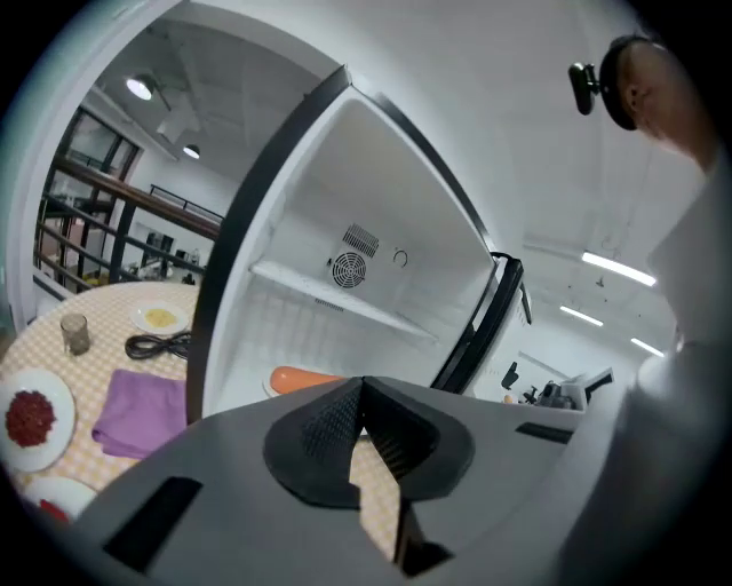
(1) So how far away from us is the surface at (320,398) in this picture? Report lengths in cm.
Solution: 7.2cm.
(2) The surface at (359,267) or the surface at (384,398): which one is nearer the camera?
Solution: The surface at (384,398).
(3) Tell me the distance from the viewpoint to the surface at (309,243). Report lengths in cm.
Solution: 30.6cm.
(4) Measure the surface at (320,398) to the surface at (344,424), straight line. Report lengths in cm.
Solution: 2.5cm.
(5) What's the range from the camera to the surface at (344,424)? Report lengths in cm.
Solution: 8.0cm.
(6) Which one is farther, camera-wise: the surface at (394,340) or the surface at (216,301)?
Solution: The surface at (394,340).
